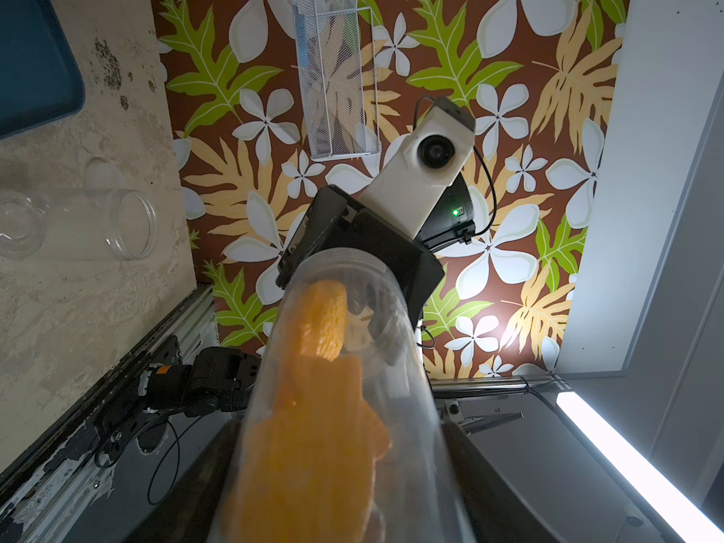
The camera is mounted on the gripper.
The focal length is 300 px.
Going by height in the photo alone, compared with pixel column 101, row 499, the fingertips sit higher.
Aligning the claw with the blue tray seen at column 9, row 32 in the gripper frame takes 31 cm to the left and 14 cm up.
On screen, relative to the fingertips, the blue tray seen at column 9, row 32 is higher.
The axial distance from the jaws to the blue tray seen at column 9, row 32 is 29 cm.
